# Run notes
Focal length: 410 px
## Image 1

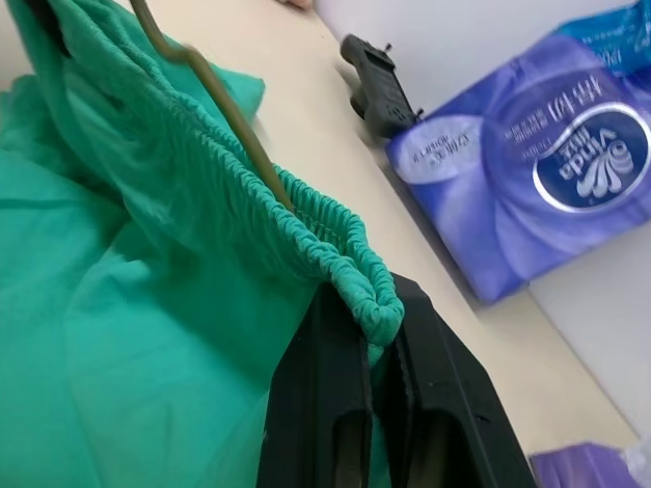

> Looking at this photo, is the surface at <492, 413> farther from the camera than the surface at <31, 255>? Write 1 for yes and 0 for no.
0
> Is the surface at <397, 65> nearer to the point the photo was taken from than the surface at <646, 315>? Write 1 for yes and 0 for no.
0
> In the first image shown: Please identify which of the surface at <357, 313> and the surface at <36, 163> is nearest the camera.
the surface at <357, 313>
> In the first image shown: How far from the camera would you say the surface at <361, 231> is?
8.6 centimeters
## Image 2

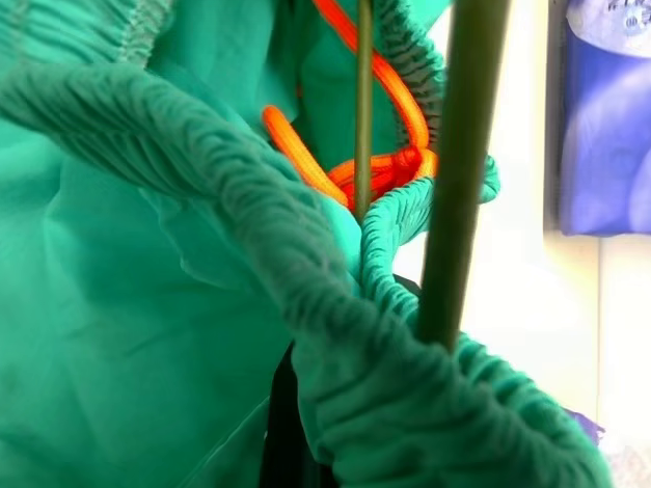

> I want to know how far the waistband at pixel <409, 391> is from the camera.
5.7 centimeters
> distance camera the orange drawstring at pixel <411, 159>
11.2 centimeters
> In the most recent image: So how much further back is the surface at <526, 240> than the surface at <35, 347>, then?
26.9 centimeters
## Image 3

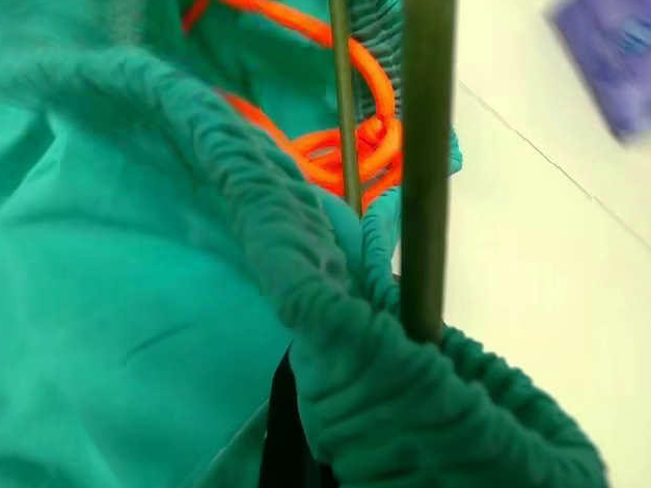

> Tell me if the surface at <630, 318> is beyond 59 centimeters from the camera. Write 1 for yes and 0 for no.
0
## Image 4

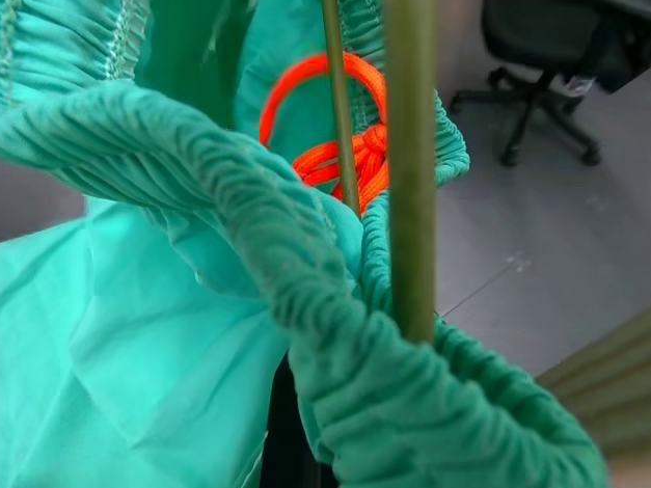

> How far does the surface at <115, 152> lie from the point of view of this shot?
8.1 centimeters
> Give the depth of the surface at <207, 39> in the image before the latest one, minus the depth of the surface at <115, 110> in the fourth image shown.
7.6 centimeters
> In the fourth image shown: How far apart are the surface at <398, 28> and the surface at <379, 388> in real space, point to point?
6.4 centimeters
